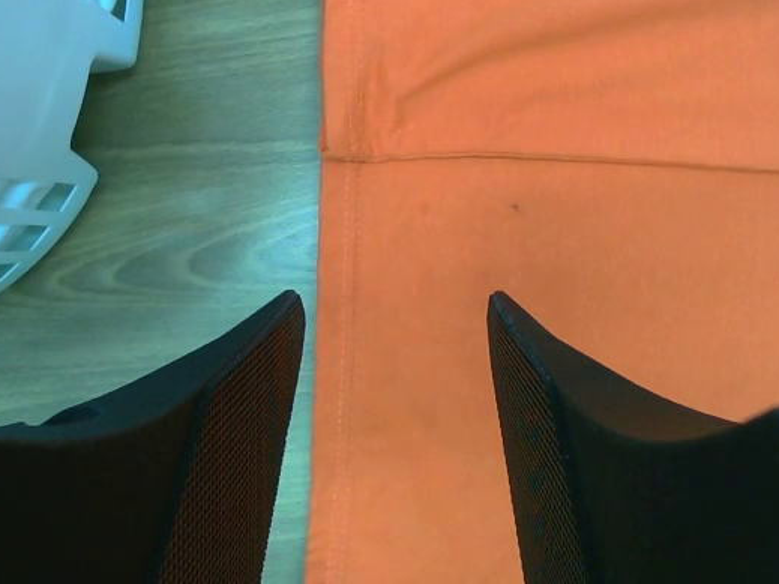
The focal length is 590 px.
Would the hand remain short of the cloth located at (x=625, y=134) following a 300mm forward move along its axis? Answer yes or no.
No
Is the cloth located at (x=625, y=134) left or right of the robot hand?
Right
